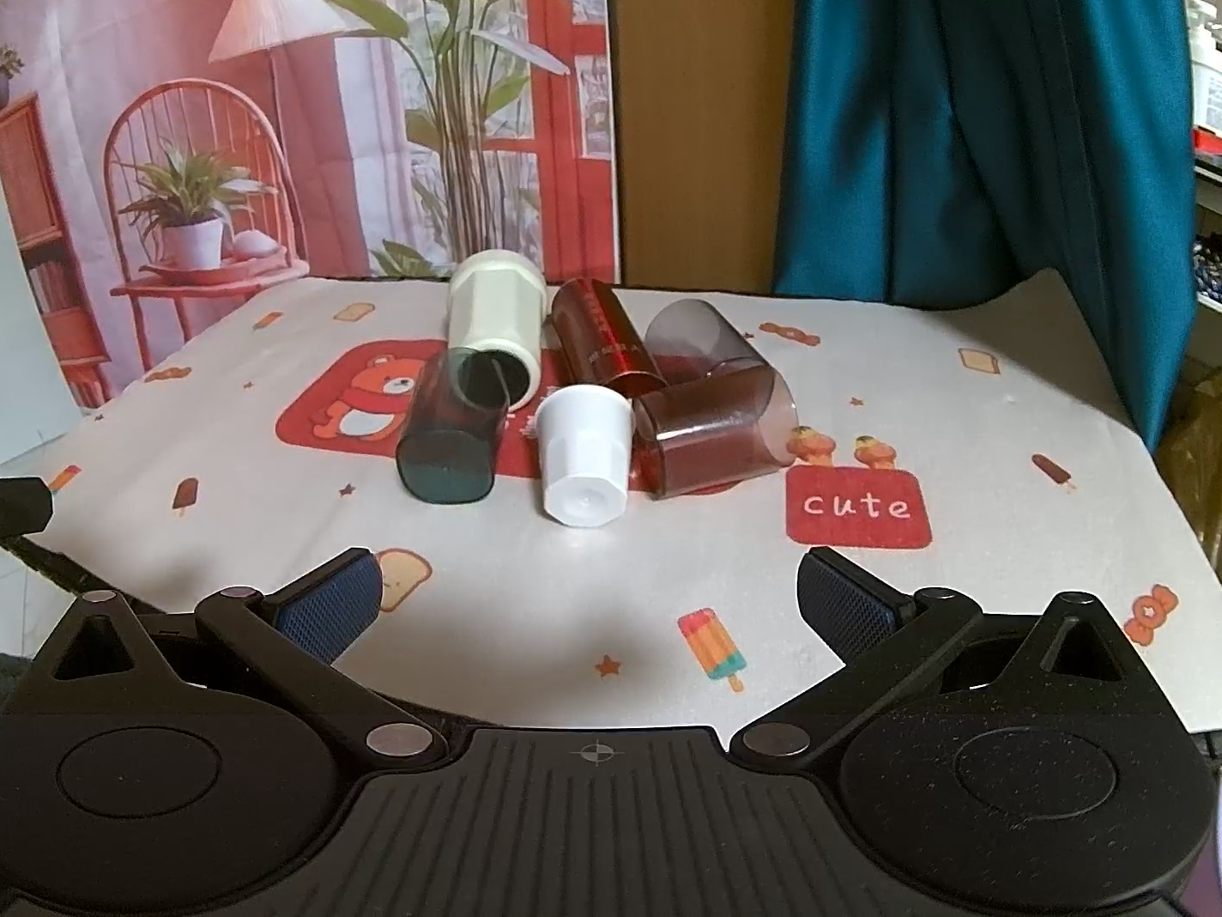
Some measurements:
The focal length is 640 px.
**Is the brown translucent cup seen at (716, 430) too wide to fit between the fingers when they open to 10 cm? True or false?**
False

**if the fingers only open to 4 cm, is the small white cup seen at (583, 426) narrow enough for them? True or false?**
False

**Horizontally, relative to the brown translucent cup seen at (716, 430), is the white cloth seen at (526, 612) left or right in the picture?**
Left

**Picture-wise, does getting the brown translucent cup seen at (716, 430) to the white cloth seen at (526, 612) require moving it down or up?**
Down

**Which way, up or down in the image, would the small white cup seen at (583, 426) have to slide to end up at the white cloth seen at (526, 612)?**
Down

